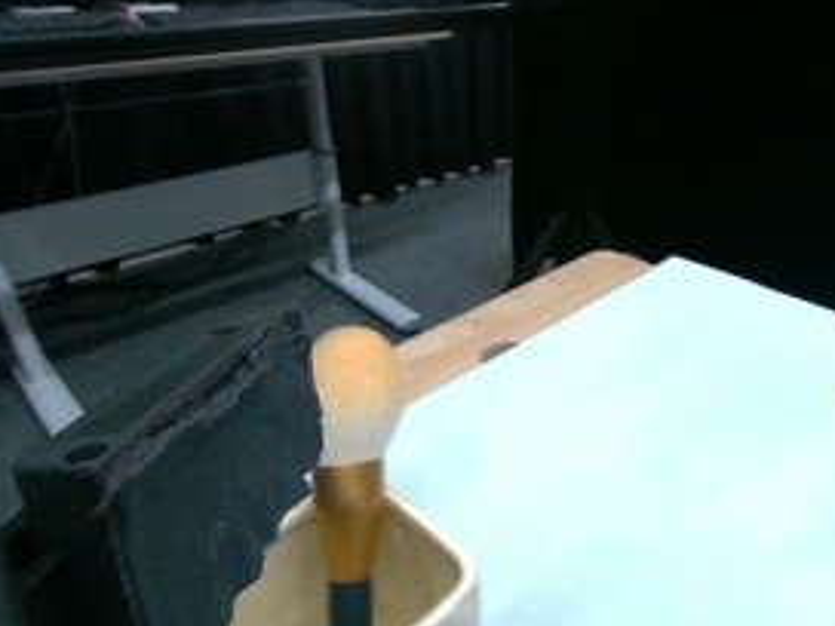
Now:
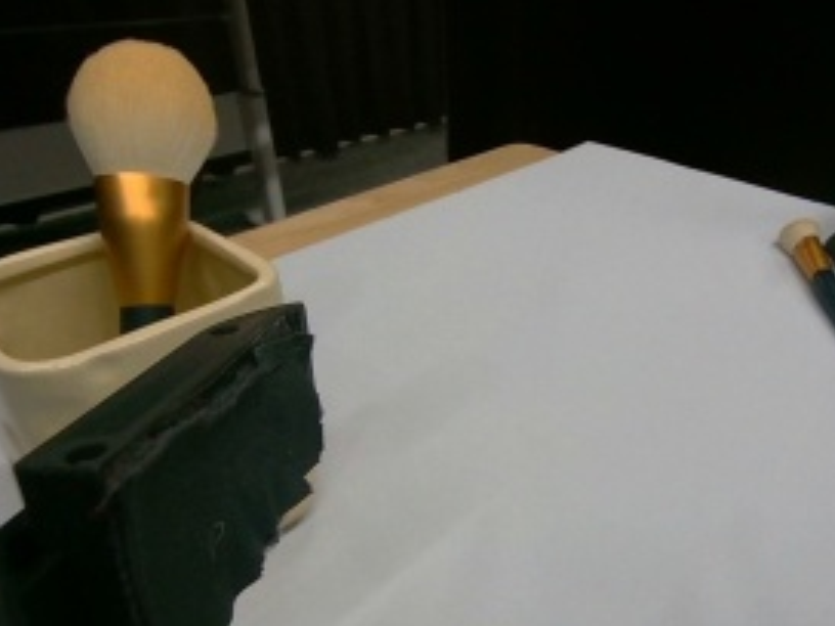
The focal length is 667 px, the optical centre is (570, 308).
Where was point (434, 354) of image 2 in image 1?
[564, 538]
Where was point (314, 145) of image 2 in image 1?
[373, 191]
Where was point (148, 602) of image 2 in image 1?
on the gripper
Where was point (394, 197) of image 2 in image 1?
[493, 322]
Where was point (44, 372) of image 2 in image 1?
out of view
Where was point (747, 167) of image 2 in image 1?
[817, 252]
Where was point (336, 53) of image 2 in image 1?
[398, 104]
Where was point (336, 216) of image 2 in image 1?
[441, 346]
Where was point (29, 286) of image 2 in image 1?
hidden
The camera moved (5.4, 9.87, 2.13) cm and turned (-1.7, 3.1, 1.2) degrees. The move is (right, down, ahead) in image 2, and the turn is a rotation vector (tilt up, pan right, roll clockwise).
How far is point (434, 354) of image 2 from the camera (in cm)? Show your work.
Same point in image 1: (564, 538)
Lens distortion: small
Without the rotation = (564, 538) rotated by (1.7, -3.1, -1.2) degrees = (533, 517)
Parallax in y = 517 - 354 = 163 px
Pixels from centre = 517 - 308 = 209 px
Depth = (focal length × move down - pixels from centre × move ahead) / parallax = (667 × 9.87 - 209 × 2.13) / 163 = (6583.29 - 445.17) / 163 = 6138.12 / 163 = 37.7 cm
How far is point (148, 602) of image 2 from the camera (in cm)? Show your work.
Same point in image 1: it moves with the camera, so can't triangulate
Estimated depth ≈ 6.0 cm
